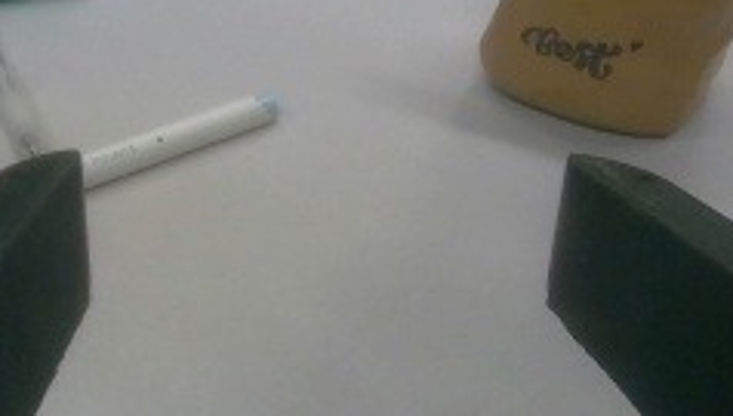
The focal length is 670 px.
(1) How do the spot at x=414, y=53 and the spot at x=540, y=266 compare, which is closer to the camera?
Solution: spot at x=540, y=266
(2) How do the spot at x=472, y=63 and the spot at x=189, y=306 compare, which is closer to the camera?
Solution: spot at x=189, y=306
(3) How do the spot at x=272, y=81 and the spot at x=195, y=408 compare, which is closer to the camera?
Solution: spot at x=195, y=408
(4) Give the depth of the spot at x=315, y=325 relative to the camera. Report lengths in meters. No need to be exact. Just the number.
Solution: 0.20
